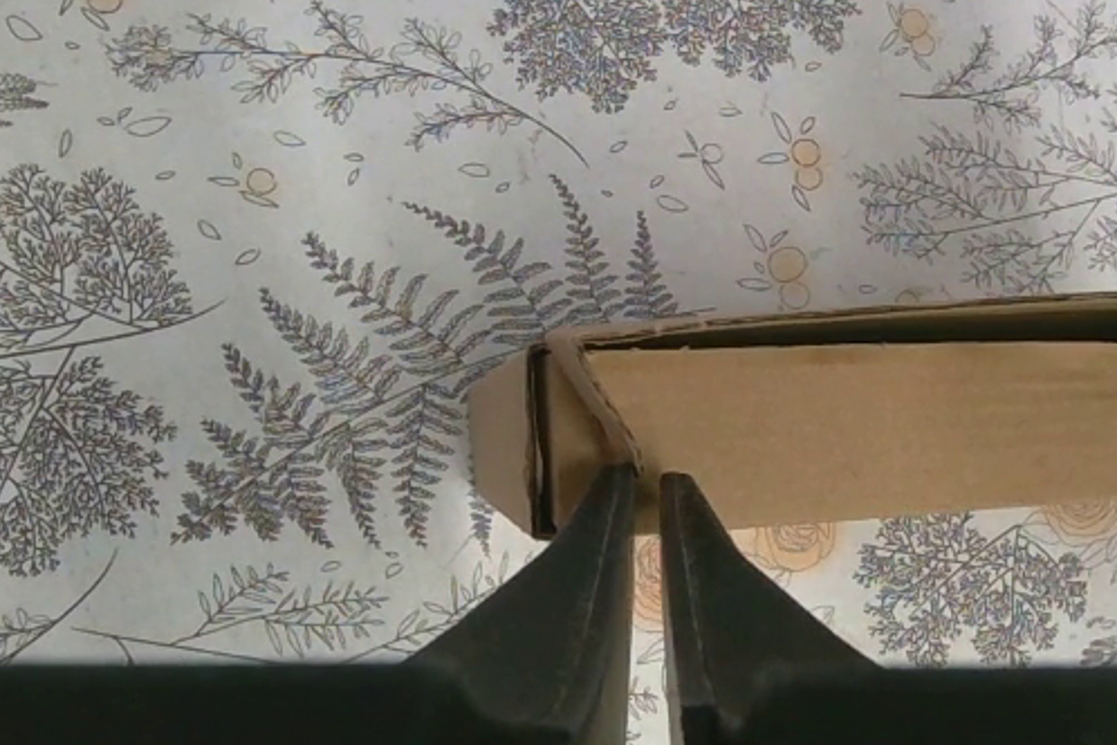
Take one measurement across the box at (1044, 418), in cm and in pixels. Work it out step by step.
Real span: about 3.7 cm
Edge pixels: (1037, 299), (1049, 503)
Span in pixels = sqrt((1049 - 1037)^2 + (503 - 299)^2) = 204 px
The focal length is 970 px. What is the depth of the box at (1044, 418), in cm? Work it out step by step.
Distance = focal length * real span / span in pixels = 970 * 3.7 / 204 = 17.6 cm
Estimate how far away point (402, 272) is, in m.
0.274
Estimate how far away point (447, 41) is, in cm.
28.1
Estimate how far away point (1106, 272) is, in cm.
33.5
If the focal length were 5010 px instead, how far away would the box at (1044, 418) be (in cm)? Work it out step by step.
Distance = focal length * real span / span in pixels = 5010 * 3.7 / 204 = 90.9 cm
